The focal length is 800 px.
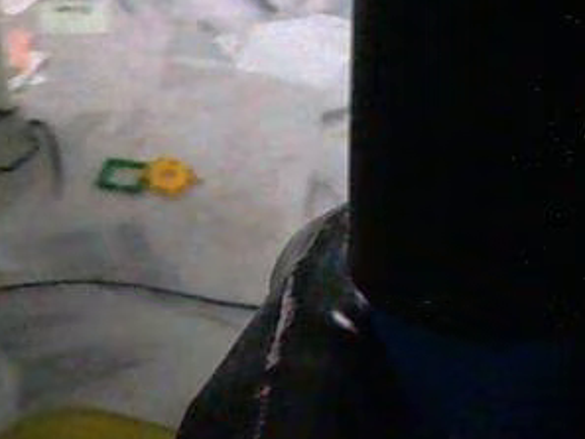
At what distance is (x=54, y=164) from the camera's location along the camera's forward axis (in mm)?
1229

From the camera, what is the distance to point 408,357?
0.213 ft

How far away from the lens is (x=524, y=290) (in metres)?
0.059

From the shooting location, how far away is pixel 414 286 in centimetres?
6.2

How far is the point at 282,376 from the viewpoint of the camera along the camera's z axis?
5.8 cm

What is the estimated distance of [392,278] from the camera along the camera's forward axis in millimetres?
63

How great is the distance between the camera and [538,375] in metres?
0.062

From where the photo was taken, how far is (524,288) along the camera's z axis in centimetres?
5.9

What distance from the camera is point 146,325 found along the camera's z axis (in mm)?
1026
